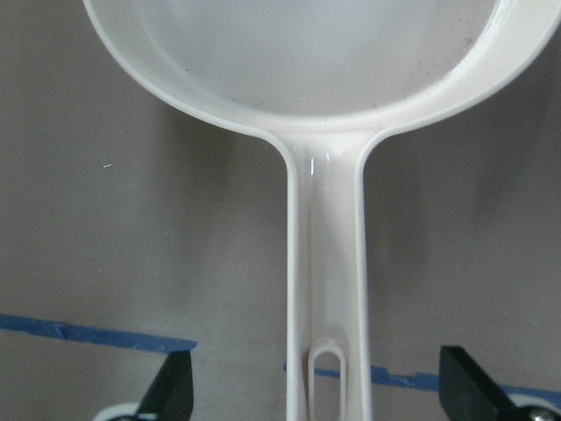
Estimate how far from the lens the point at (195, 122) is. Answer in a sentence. The depth is 8.8 inches.
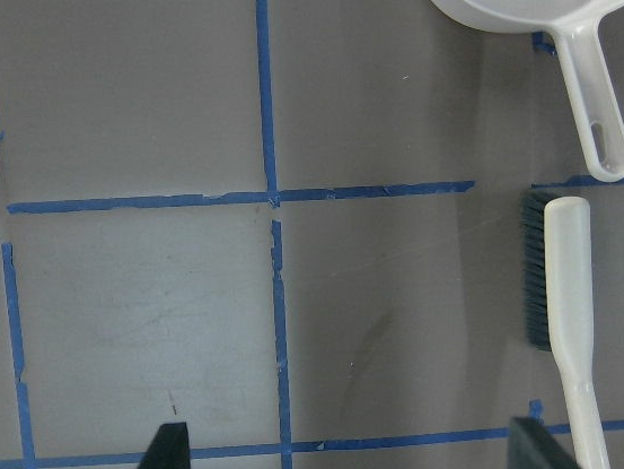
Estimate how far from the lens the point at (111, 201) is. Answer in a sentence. The depth is 18.2 inches.
